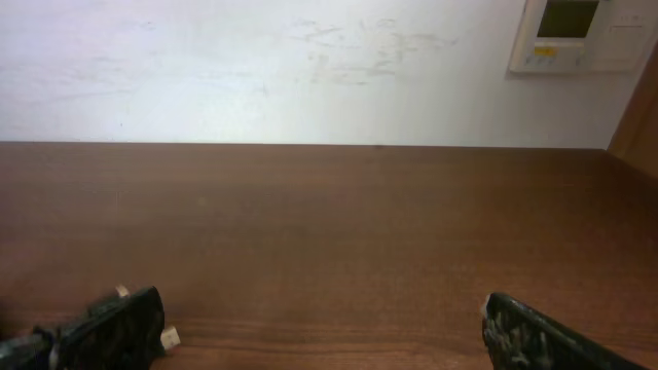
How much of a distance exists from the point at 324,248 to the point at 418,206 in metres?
0.159

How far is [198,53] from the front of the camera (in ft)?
1.820

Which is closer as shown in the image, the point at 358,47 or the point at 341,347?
the point at 341,347

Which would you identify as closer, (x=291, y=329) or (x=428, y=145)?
(x=291, y=329)

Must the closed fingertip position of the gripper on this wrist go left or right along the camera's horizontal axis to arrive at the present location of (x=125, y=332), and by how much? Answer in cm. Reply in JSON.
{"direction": "left", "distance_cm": 4.6}

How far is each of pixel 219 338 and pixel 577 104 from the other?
2.320 feet

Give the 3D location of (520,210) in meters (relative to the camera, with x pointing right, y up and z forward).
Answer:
(0.268, -0.036, 0.457)

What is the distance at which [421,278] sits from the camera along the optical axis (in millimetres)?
340

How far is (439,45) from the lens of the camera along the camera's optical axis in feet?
1.832

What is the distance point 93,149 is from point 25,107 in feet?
0.440

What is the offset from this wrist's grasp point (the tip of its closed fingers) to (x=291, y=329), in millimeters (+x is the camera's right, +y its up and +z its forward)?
(-29, -89, 189)

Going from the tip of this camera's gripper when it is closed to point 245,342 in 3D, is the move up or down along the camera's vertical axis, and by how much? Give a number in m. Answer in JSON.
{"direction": "down", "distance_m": 0.095}

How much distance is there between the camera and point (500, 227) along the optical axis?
42.2 cm

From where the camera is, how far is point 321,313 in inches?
11.74

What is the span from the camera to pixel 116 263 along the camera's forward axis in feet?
1.141

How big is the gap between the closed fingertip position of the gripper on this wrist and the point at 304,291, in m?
0.237

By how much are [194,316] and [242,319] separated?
4.2cm

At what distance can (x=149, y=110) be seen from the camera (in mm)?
596

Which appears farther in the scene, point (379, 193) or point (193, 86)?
point (193, 86)

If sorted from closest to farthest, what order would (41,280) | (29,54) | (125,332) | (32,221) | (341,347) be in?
(125,332)
(341,347)
(41,280)
(32,221)
(29,54)

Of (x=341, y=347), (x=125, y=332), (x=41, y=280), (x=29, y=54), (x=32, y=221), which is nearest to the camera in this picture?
(x=125, y=332)

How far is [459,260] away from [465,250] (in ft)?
0.074

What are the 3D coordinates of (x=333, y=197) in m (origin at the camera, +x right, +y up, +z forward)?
(0.011, -0.020, 0.473)

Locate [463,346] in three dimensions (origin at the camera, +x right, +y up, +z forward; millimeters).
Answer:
(113, -134, 273)

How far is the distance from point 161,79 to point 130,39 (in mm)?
74

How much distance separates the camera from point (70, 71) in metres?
0.559

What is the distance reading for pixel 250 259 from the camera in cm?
35.9
